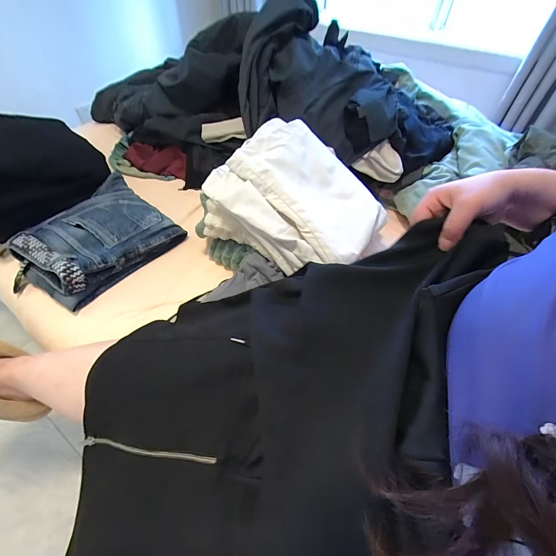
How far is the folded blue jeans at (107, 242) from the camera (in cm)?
69.1
